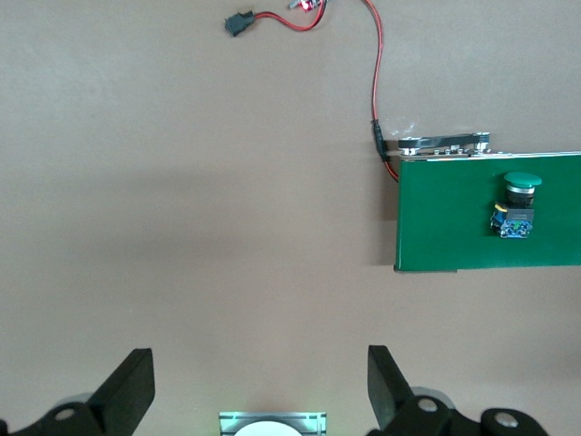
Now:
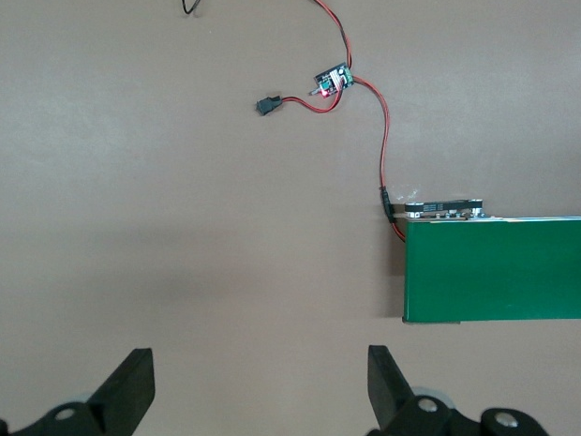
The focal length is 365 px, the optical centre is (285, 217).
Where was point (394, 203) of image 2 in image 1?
[388, 139]
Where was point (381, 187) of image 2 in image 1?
[373, 120]
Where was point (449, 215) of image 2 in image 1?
[450, 151]
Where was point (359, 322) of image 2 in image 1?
[348, 270]
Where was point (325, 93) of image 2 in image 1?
[306, 6]
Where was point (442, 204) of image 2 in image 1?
[442, 139]
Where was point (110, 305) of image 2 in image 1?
[82, 257]
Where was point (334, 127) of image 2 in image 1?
[317, 48]
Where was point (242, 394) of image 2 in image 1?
[227, 344]
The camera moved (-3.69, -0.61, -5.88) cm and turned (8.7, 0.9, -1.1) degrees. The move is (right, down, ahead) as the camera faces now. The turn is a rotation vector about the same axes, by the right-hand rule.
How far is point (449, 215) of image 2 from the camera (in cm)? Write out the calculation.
Match in image 1: (450, 151)
Lens distortion: small
Without the rotation = (450, 151) rotated by (-8.7, -0.9, 1.1) degrees = (441, 210)
Shift in x = 441 - 449 = -8 px, too small to triangulate
Depth: about 52.3 cm
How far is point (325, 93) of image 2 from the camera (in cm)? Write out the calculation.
Match in image 1: (306, 6)
Lens distortion: small
Without the rotation = (306, 6) rotated by (-8.7, -0.9, 1.1) degrees = (302, 75)
Shift in x = 302 - 325 = -23 px
Pixels from centre = 302 - 285 = 17 px
Depth = (focal length * move right - pixels from centre * move ahead) / shift = (365 * (-3.69) - 17 * (-5.88)) / (-23) = (-1346.85 - (-99.96)) / (-23) = -1246.89 / (-23) = 54.2 cm
